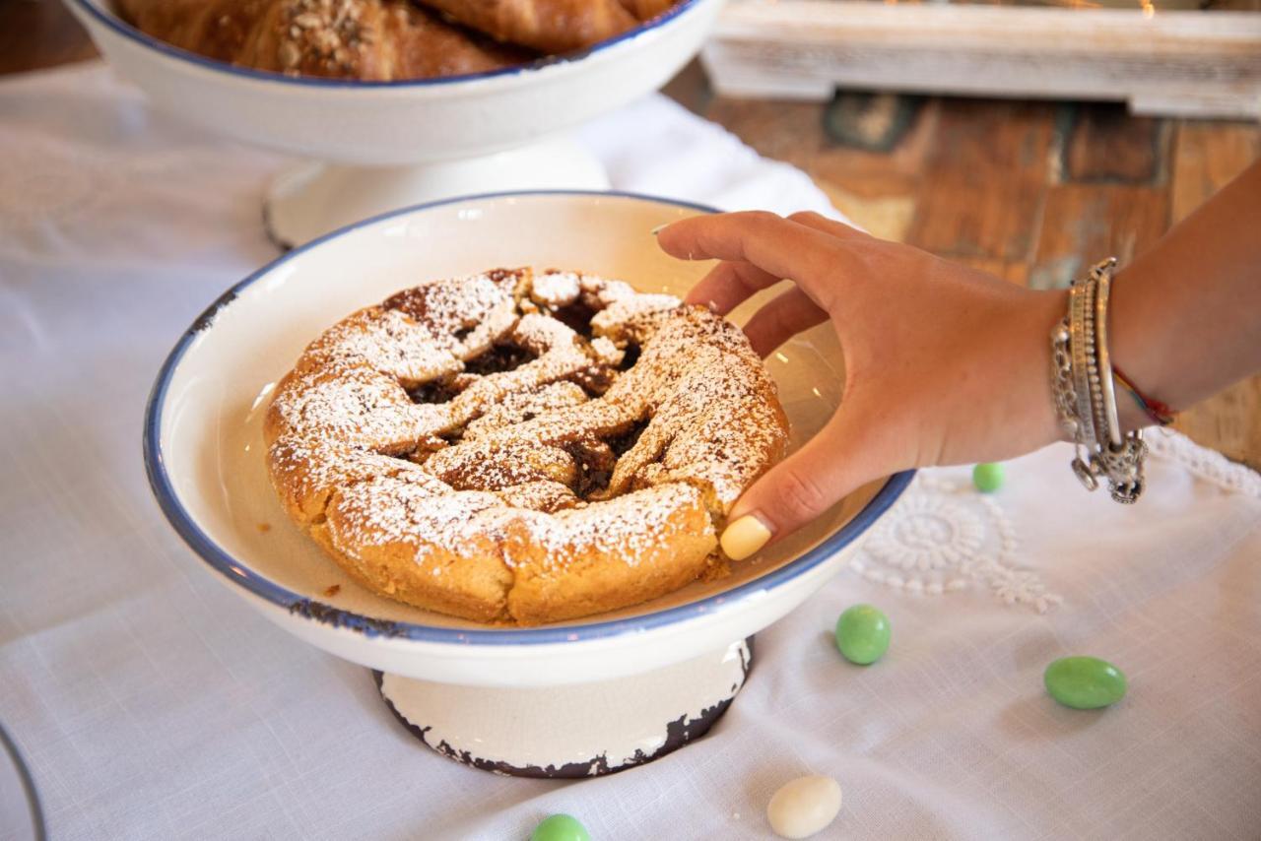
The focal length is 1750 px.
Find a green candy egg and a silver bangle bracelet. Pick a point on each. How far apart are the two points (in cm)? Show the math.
Green candy egg: pixel (1085, 682), depth ≈ 54.8 cm
Silver bangle bracelet: pixel (1094, 391), depth ≈ 48.5 cm
Difference in the image plane ≈ 9.1 cm
Depth difference = 54.8 − 48.5 = 6.3 cm
Total distance = √(difference in the image plane² + depth difference²) = √(9.1² + 6.3²) = 11.1 cm
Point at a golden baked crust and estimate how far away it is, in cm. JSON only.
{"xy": [522, 443], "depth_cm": 54.2}
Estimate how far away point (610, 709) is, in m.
0.550
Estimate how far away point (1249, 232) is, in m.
0.463
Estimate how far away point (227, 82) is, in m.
0.649
